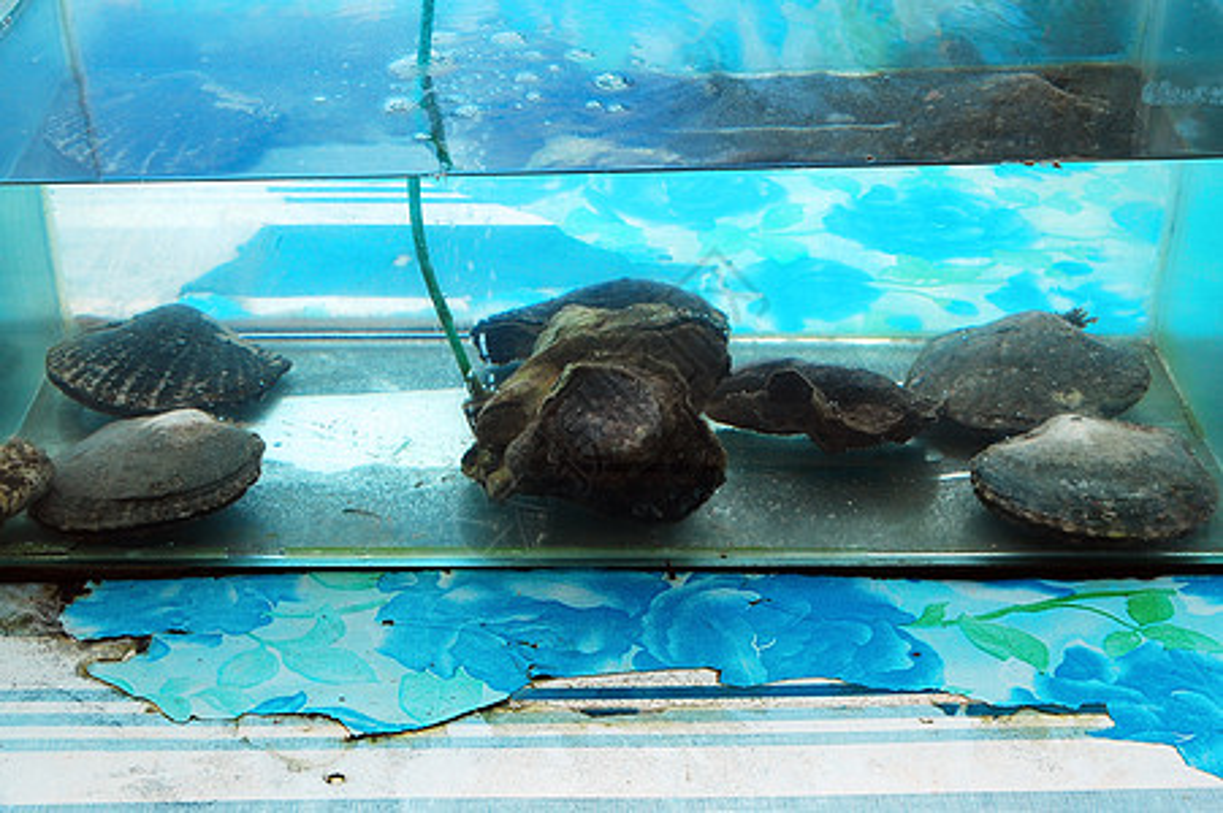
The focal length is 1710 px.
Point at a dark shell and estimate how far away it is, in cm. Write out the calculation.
Position in the image: (608, 415)
Opposite edges: (465, 464), (728, 367)
Size in the image = √((728 - 465)² + (464 - 367)²) = 280 px
Actual size ≈ 12.0 cm
Depth = focal length · actual size / size in the image = 1710 · 12.0 / 280 = 73.3 cm
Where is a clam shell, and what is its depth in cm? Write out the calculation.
Position in the image: (592, 296)
Opposite edges: (473, 337), (703, 299)
Size in the image = √((703 - 473)² + (337 - 299)²) = 233 px
Actual size ≈ 11.5 cm
Depth = focal length · actual size / size in the image = 1710 · 11.5 / 233 = 84.4 cm
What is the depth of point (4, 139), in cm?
78.4
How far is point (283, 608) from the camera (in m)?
0.733
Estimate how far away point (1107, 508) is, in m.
0.731
